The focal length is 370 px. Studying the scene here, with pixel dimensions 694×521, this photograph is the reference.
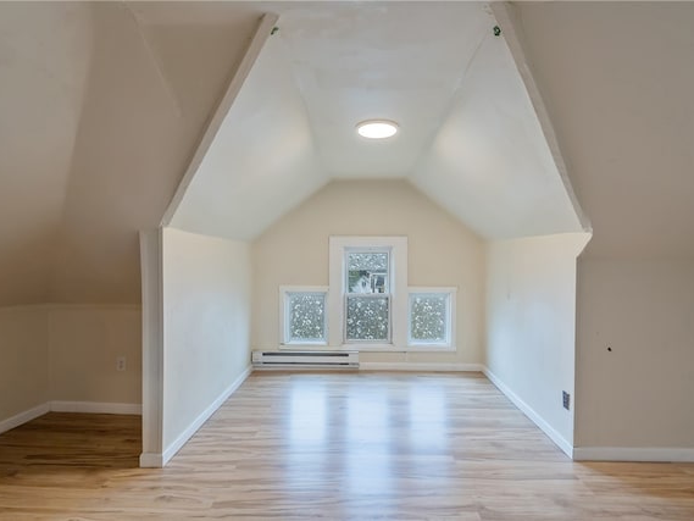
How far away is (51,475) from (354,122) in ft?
9.30

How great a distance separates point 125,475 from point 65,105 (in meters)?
2.01

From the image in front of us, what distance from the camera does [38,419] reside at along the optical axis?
299 cm

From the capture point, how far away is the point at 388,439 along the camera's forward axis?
100 inches

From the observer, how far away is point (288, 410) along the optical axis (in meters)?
3.07

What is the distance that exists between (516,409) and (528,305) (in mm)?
907

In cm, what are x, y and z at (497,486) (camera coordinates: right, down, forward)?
(83, 125, 201)

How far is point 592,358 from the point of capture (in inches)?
89.2

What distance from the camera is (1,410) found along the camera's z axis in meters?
2.75

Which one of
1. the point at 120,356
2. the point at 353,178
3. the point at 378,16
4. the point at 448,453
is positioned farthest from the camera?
the point at 353,178

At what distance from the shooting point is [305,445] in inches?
97.4

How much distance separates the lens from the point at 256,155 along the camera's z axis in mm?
2466

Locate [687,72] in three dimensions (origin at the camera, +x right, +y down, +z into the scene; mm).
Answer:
(1513, -834, 1583)

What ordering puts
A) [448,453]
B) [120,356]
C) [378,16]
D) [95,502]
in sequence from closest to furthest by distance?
1. [378,16]
2. [95,502]
3. [448,453]
4. [120,356]

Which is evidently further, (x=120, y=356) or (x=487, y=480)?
(x=120, y=356)

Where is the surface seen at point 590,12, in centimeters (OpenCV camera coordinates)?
(103, -104, 151)

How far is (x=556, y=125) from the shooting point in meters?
1.79

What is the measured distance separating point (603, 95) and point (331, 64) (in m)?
1.32

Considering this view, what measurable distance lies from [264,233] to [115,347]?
1824mm

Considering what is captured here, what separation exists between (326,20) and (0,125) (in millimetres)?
1462

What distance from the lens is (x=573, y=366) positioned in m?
2.27

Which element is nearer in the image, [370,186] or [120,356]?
[120,356]

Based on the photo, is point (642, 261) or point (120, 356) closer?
point (642, 261)
